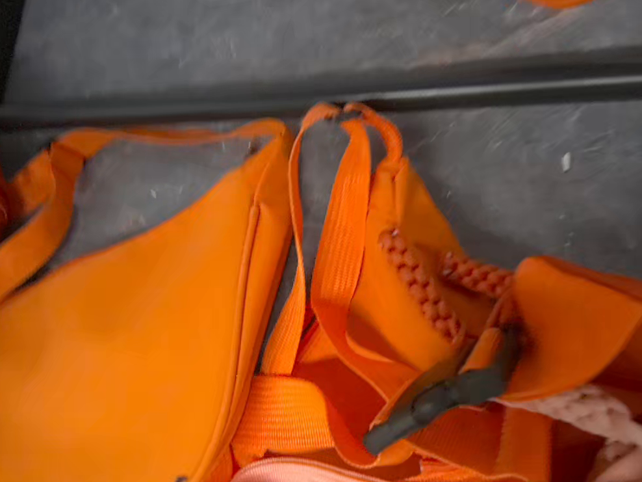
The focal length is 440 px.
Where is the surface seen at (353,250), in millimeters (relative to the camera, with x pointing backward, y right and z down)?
(-242, 20, 5)

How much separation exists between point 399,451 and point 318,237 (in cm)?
12.8

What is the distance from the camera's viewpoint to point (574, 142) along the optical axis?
0.221 meters

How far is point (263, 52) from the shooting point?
31.9 cm

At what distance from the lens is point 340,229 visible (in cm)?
24.7

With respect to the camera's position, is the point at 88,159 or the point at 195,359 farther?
the point at 88,159

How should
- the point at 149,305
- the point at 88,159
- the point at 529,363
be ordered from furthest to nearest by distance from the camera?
the point at 88,159
the point at 149,305
the point at 529,363

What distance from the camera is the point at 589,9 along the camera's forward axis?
0.232 meters

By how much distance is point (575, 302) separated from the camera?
0.428 ft

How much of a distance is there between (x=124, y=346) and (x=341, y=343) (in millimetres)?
130

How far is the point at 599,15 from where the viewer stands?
0.229m

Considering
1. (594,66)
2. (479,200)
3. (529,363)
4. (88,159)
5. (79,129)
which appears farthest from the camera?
(88,159)

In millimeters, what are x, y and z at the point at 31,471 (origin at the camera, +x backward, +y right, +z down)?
(-276, -172, 130)

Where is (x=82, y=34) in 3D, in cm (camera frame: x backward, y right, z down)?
(-40.2, -20.0, -16.3)

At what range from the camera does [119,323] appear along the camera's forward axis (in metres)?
0.273

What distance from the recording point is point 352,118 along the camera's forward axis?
9.61 inches

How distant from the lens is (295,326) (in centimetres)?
24.9

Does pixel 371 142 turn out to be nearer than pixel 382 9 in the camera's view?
Yes

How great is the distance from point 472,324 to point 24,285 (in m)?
0.337

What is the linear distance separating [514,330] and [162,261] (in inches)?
8.19

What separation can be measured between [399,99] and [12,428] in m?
0.303

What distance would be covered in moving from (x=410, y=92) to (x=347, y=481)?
183mm
